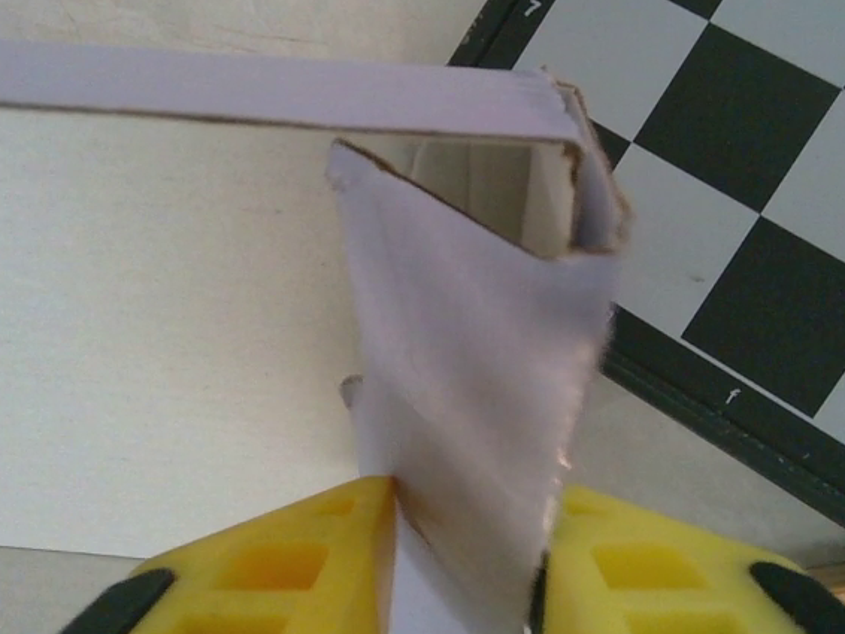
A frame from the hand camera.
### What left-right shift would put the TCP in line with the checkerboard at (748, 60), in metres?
right by 0.081 m

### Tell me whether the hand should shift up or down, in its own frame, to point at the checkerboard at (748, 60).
up

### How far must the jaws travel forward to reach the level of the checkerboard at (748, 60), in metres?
about 0.104 m

